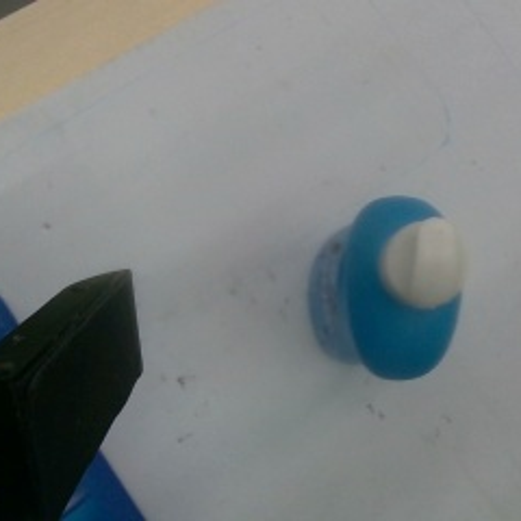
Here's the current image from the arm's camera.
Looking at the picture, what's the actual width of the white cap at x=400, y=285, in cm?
2.9 cm.

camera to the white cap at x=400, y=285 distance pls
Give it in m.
0.177 m.

